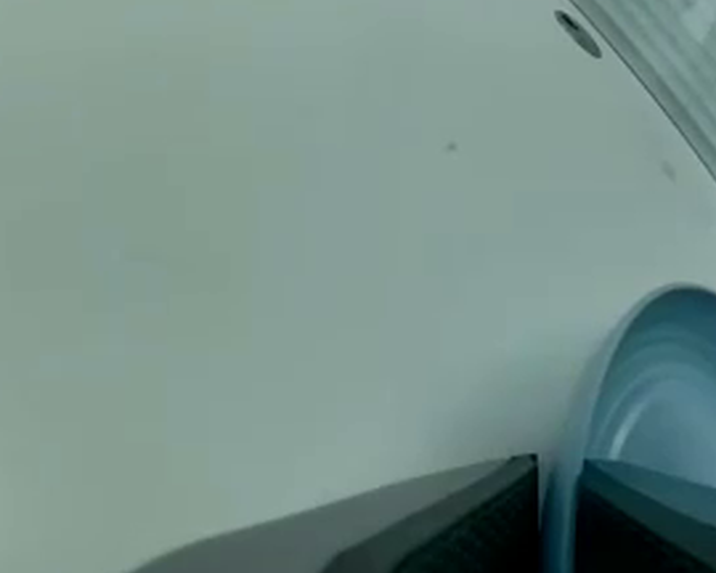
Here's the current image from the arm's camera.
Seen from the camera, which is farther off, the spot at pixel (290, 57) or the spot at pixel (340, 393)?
The spot at pixel (290, 57) is deeper.

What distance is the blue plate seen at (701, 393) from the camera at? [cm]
It's 13.1 centimeters away.

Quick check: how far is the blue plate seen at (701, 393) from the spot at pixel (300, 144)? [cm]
Somewhere around 19.5 centimeters.

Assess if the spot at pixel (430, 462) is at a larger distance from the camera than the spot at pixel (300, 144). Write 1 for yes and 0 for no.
0

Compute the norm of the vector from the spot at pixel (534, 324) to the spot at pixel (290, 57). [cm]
Best guess: 13.7 centimeters.

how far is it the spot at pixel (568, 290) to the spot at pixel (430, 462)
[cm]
About 9.5 centimeters apart.

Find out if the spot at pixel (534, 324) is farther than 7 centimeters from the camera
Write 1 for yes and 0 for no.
1

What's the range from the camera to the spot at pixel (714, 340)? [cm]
The depth is 13.2 centimeters.

